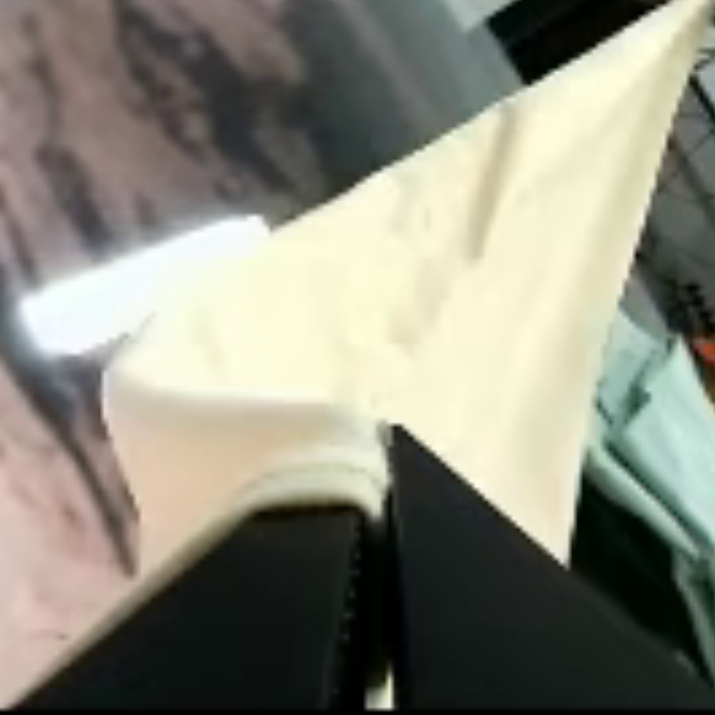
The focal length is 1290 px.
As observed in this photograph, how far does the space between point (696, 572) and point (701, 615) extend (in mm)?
38

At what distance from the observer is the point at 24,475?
21.65 inches

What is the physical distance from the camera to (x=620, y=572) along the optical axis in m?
0.963

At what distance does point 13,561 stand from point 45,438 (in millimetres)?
66

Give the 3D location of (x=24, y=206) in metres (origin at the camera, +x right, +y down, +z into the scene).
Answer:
(-0.166, -0.075, 0.641)

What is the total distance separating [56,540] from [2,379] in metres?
0.079

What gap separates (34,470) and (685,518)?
1.840ft

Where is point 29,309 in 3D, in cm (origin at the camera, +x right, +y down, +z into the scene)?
(-15.4, -2.3, 60.8)

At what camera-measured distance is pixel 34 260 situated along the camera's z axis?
0.637 metres

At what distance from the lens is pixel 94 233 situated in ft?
2.195

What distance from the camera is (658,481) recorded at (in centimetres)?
96.2

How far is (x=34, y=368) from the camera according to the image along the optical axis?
593 millimetres

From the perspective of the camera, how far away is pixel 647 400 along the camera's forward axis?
1006 mm

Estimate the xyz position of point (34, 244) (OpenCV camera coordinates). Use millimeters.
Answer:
(-161, -56, 644)

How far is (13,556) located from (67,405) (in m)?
0.090

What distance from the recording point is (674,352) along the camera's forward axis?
1095 millimetres

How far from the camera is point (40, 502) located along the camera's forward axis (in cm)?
54.9
